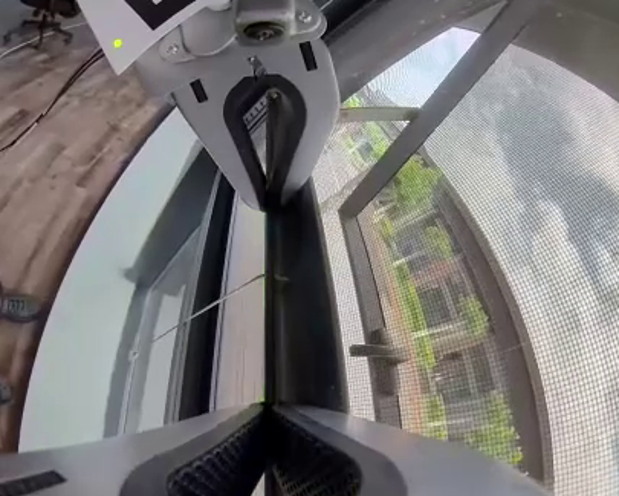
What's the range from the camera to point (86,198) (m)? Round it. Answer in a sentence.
From the viewpoint of this photo, point (86,198) is 0.89 m away.
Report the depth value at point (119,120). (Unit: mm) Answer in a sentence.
The depth of point (119,120) is 1299 mm.
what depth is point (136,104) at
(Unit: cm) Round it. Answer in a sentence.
From the lens, point (136,104) is about 149 cm away.
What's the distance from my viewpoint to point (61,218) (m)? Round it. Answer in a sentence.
Point (61,218) is at a depth of 0.75 m.
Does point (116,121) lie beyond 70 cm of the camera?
yes
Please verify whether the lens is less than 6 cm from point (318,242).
no
